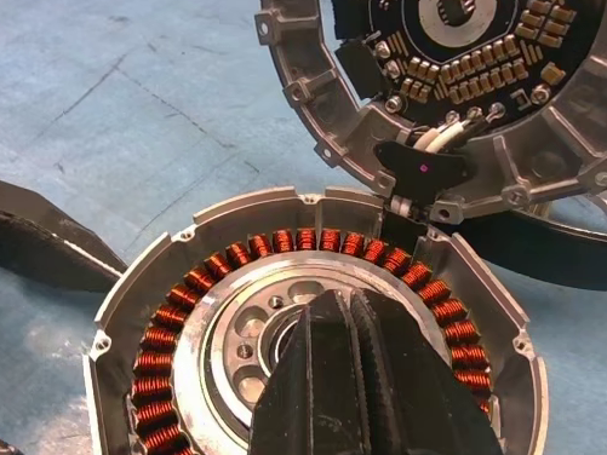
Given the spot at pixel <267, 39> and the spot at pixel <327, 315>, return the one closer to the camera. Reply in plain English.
In this photo, of the spot at pixel <267, 39> and the spot at pixel <327, 315>, the one closer to the camera is the spot at pixel <327, 315>.
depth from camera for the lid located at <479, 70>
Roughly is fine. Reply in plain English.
The distance between the lens and the lid located at <479, 70> is 10 centimeters.
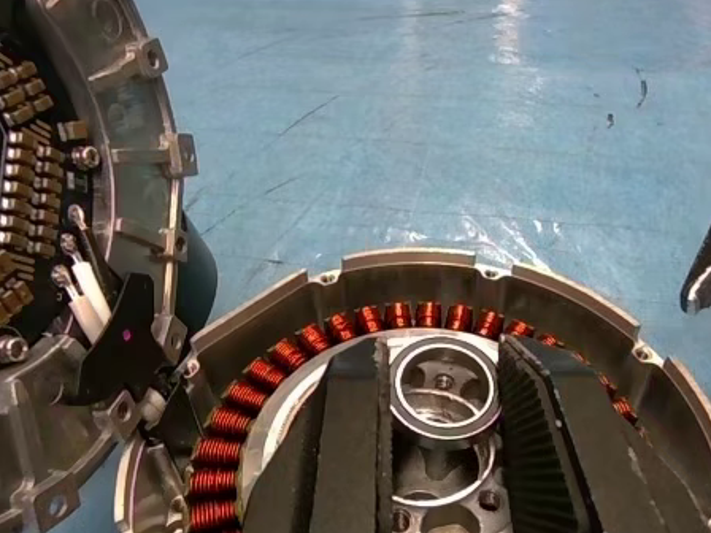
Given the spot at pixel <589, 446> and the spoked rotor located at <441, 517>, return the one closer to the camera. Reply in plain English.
In this photo, of the spot at pixel <589, 446> and the spoked rotor located at <441, 517>, the one closer to the camera is the spot at pixel <589, 446>.
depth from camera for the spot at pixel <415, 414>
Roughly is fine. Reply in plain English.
The distance between the lens and the spot at pixel <415, 414> is 10 centimeters.
